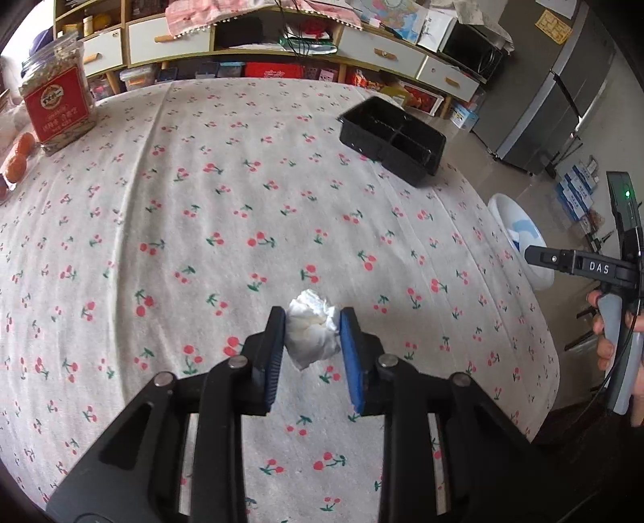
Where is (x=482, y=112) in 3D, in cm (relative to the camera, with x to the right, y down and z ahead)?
(118.4, -97.7, 120.2)

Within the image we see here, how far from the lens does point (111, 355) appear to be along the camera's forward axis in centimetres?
10.1

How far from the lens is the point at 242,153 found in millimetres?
214

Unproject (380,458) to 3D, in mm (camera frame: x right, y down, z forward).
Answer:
(42, 125, 108)

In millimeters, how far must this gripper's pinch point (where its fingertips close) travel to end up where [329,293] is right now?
34

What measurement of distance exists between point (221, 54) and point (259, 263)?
44.00 inches

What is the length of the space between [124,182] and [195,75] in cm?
94.4

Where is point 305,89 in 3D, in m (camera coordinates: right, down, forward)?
(-0.009, -0.247, 0.315)

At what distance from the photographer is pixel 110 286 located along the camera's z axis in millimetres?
121

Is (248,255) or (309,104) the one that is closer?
(248,255)

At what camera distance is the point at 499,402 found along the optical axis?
13.5 centimetres

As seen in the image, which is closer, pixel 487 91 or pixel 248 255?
pixel 248 255

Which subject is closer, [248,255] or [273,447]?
[273,447]

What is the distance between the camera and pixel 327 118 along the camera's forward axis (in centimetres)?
27.6

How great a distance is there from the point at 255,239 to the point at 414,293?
0.408ft

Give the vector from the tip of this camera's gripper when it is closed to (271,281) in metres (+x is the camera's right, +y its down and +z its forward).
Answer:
(-0.025, -0.016, 0.027)

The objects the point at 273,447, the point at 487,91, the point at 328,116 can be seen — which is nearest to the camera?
the point at 273,447

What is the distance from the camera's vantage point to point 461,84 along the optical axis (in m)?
1.02

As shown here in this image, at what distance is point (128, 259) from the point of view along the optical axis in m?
0.14

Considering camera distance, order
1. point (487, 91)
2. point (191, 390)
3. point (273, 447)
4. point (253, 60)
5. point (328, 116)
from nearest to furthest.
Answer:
point (191, 390), point (273, 447), point (328, 116), point (253, 60), point (487, 91)

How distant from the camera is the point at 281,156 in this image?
0.728 feet

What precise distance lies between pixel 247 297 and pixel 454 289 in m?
0.17

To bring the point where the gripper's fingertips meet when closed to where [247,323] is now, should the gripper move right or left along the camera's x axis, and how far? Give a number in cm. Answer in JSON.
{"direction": "left", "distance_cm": 3.8}

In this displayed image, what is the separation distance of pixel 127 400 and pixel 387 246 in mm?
212

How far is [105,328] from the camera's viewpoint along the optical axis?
0.11 m

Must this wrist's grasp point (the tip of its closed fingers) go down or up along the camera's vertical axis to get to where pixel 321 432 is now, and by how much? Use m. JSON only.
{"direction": "down", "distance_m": 0.067}

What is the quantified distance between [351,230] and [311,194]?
1.79 inches
